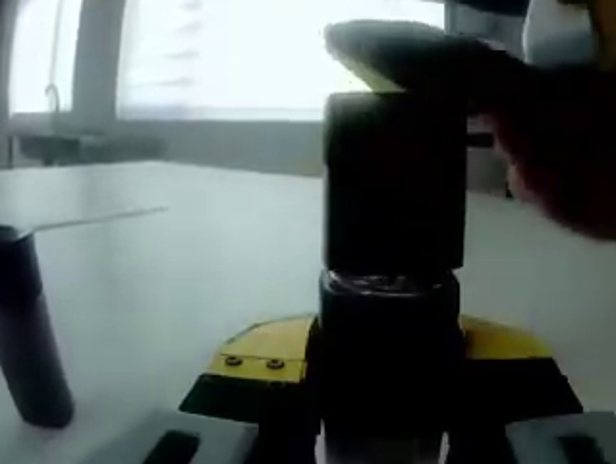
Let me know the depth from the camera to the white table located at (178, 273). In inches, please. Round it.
14 in
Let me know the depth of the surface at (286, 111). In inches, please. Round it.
56 in
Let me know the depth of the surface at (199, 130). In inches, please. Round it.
66 in
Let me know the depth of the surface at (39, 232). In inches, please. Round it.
18 in
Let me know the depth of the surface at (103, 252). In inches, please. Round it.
16 in
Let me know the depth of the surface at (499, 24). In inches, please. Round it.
38 in
